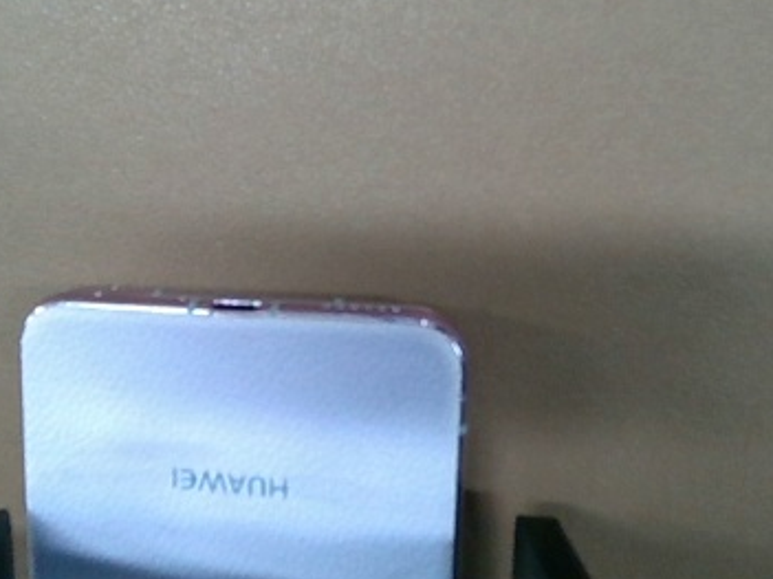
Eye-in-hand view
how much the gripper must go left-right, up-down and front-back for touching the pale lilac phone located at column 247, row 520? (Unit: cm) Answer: Left: 0.3 centimetres / up: 1.3 centimetres / back: 2.1 centimetres
